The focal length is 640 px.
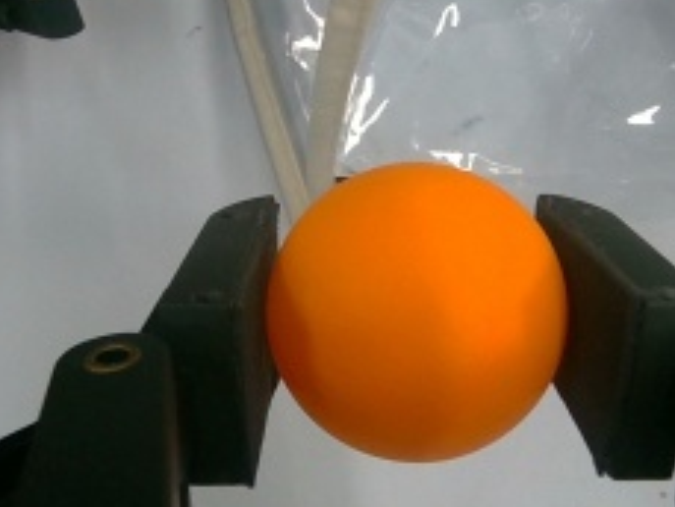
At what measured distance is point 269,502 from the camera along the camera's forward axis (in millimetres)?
260

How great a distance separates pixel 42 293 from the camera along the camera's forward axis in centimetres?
28.7

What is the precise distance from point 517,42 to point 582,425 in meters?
0.254

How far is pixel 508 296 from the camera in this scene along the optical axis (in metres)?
0.085

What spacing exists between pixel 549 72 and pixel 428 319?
0.252 meters

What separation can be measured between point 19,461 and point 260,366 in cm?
3.1

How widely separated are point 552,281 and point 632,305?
16mm

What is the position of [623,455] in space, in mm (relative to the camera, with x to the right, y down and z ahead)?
(37, 26, 82)

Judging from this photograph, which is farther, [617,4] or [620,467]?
[617,4]

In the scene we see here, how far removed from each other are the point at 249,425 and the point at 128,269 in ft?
0.727

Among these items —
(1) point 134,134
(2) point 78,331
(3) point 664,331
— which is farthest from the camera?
(1) point 134,134

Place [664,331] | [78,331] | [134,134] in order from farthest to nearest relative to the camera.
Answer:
[134,134]
[78,331]
[664,331]

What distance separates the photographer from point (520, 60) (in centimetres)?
30.2

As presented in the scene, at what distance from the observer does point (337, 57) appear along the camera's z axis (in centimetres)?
16.3

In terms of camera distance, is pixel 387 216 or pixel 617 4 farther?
pixel 617 4

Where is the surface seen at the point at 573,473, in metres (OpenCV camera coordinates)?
(0.096, 0.089, 0.255)

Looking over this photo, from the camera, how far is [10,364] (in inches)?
11.03

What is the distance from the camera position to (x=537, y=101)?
11.66 inches

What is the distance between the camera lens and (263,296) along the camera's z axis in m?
0.094

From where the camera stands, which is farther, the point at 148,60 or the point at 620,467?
the point at 148,60

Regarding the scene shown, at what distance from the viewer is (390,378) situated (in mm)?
84

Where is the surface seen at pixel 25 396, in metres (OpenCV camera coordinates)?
(-0.133, 0.061, 0.276)
